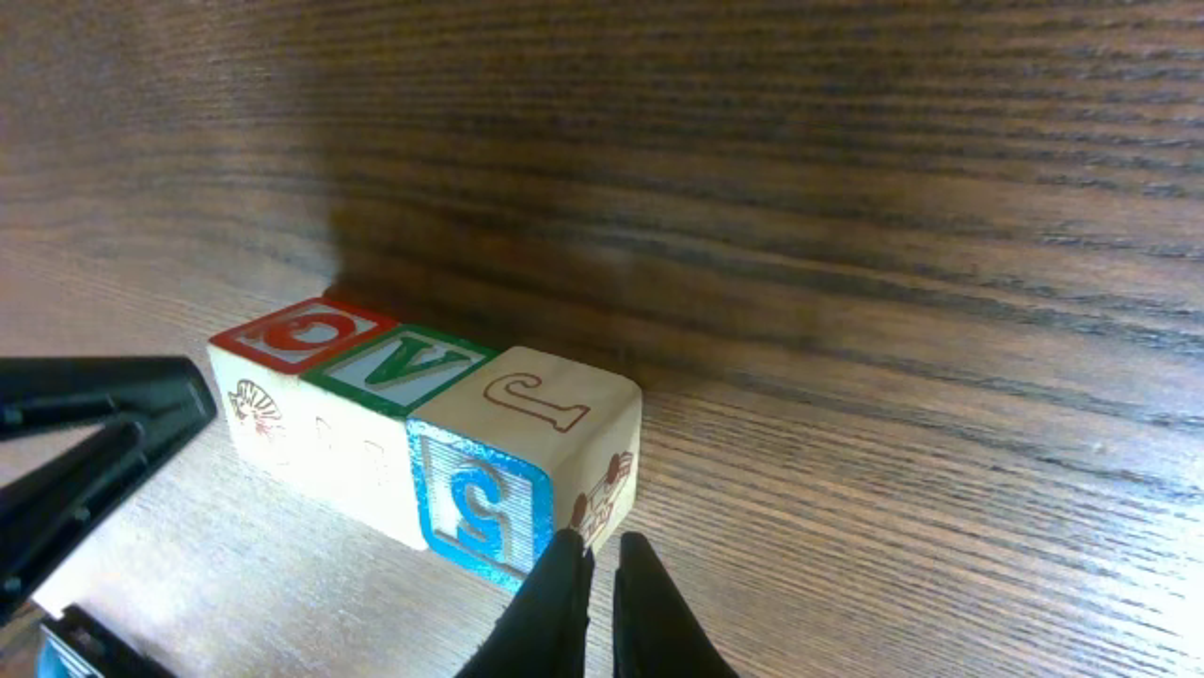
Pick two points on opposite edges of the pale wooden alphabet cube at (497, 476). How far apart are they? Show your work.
Physical size ≈ 4.3 cm
Opposite edges: (421, 515), (639, 405)
Size in pixels = √((639 - 421)² + (515 - 405)²) = 244 px
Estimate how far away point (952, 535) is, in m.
0.094
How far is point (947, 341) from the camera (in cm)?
8.4
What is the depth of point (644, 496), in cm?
12.3
